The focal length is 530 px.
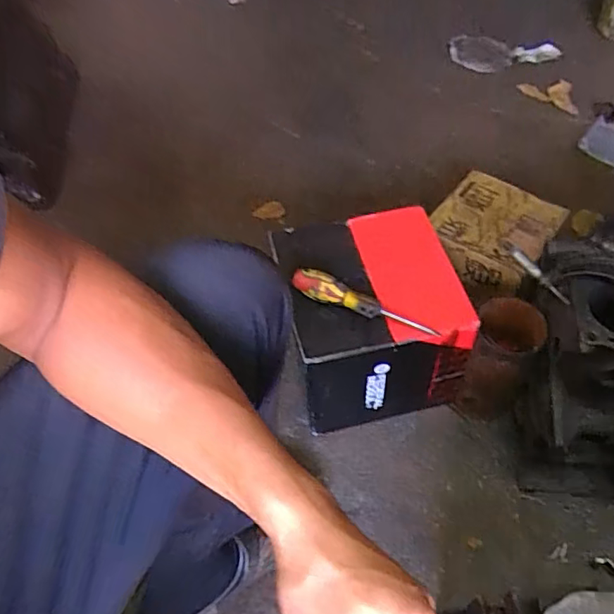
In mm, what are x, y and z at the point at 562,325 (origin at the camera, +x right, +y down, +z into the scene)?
(315, 24, 621)

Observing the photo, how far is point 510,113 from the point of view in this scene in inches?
49.29

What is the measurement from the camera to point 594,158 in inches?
47.66

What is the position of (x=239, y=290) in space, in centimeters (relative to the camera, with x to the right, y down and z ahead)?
(-4.8, -1.0, 41.5)

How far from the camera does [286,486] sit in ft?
0.930

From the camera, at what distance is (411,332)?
2.209ft

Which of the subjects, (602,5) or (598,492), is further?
(602,5)

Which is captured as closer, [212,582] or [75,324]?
[75,324]

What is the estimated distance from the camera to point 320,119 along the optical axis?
129.3 cm

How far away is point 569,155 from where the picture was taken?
1.225 meters

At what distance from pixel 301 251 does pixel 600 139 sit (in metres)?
0.819

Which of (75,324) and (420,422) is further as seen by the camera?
(420,422)

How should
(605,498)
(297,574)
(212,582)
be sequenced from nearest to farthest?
(297,574), (212,582), (605,498)

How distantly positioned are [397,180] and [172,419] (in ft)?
3.416

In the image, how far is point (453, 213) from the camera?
2.830 feet

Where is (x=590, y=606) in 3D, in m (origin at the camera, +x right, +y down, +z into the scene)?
(0.182, 0.193, 0.302)

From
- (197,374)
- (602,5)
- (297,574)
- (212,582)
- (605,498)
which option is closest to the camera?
(297,574)

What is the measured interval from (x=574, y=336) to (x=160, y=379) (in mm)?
506

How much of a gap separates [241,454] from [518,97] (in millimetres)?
1405

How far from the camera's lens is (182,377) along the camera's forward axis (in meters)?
0.327

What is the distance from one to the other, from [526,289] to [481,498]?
1.030ft

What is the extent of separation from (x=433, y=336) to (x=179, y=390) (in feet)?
1.351

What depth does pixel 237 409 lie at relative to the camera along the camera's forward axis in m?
0.317
